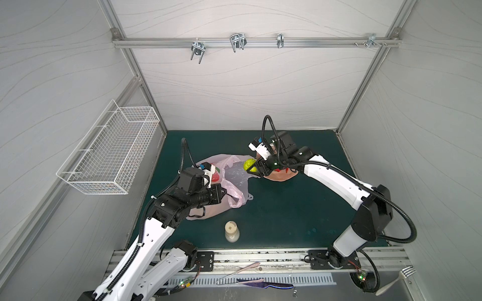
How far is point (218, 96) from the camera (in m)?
1.072
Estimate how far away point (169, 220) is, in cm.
45.3
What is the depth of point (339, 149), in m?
1.172
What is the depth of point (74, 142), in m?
0.611
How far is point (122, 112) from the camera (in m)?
0.791
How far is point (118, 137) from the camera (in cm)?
77.2
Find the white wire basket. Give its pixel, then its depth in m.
(108, 157), 0.703 m
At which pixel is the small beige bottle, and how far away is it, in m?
(232, 234), 0.746 m
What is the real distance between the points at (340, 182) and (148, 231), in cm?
51.0
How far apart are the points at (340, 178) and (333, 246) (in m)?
0.308
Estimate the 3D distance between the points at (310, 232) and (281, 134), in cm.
50.3
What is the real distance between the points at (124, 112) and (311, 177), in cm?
79.8
